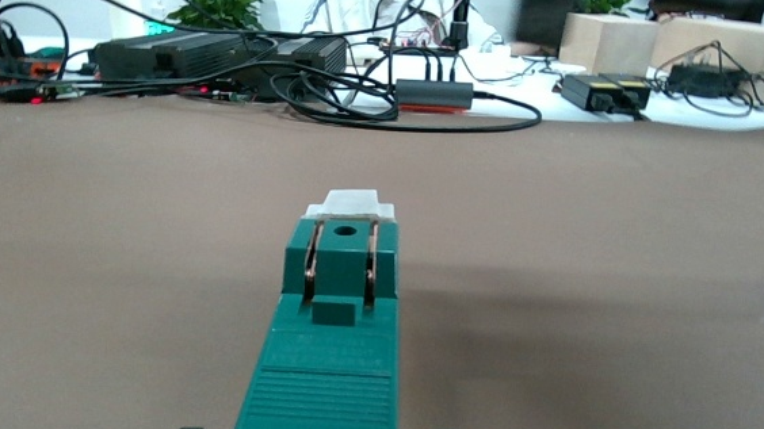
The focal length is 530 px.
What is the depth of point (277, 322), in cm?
17.7
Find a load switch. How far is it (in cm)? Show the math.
Location: (320, 382)
Edges: (259, 356), (399, 360)
Span in pixels = sqrt((399 - 259)**2 + (360 - 356)**2) = 140 px
Physical span ~ 4.3 cm
Depth = focal length * physical span / span in pixels = 530 * 4.3 / 140 = 16.3 cm
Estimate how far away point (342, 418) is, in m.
0.141
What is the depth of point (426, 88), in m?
0.627
